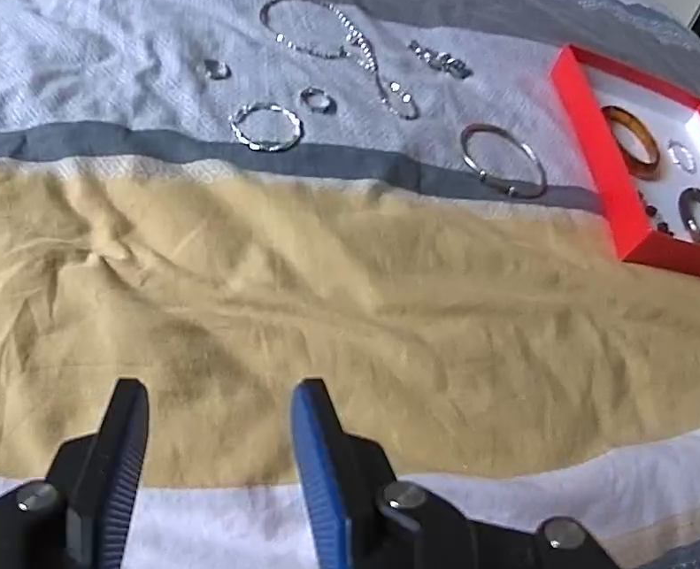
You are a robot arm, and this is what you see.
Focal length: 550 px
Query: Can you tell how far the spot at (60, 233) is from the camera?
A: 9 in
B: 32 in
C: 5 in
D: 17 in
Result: A
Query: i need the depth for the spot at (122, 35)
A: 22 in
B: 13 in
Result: B
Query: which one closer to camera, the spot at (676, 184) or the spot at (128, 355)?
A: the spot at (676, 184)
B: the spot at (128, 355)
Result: B
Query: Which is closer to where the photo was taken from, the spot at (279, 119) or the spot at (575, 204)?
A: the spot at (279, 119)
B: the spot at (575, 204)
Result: A
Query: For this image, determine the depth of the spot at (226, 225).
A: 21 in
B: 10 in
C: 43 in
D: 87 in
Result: B
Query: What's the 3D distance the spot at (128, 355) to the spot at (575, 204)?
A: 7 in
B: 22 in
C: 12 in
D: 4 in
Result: C
